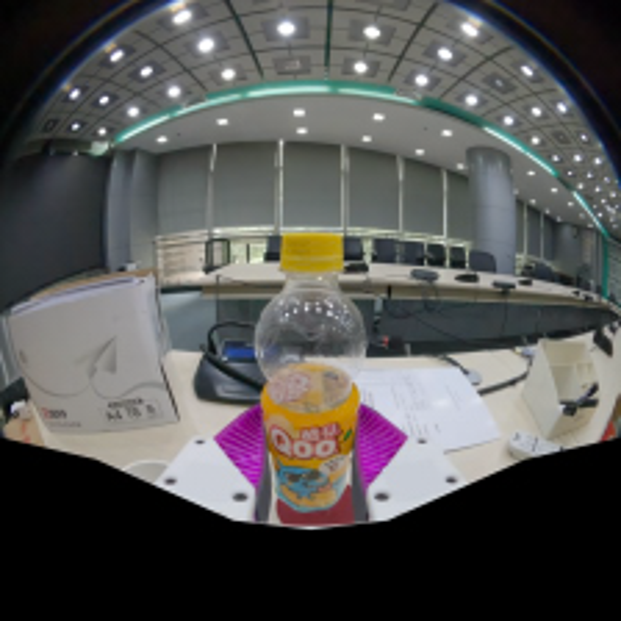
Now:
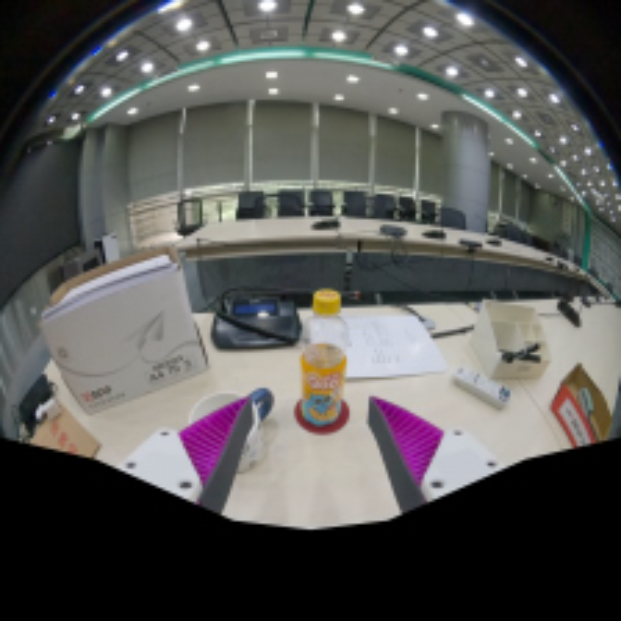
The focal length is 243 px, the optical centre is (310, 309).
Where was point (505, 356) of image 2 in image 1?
[568, 408]
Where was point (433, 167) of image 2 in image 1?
[461, 211]
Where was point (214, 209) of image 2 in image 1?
[243, 250]
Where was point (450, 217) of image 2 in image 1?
[480, 261]
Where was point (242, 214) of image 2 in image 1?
[270, 258]
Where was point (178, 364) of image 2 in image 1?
[138, 407]
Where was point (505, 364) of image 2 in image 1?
[566, 418]
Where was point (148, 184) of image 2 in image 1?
[177, 218]
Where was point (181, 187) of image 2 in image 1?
[210, 225]
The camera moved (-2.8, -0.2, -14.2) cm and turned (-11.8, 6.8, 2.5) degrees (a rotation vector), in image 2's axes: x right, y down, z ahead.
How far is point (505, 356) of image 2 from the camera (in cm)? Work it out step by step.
Same point in image 1: (568, 408)
Lens distortion: too large to triangulate
Depth ≈ 36.6 cm
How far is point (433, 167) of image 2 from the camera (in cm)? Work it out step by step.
Same point in image 1: (461, 211)
Lens distortion: too large to triangulate
Depth ≈ 505.3 cm
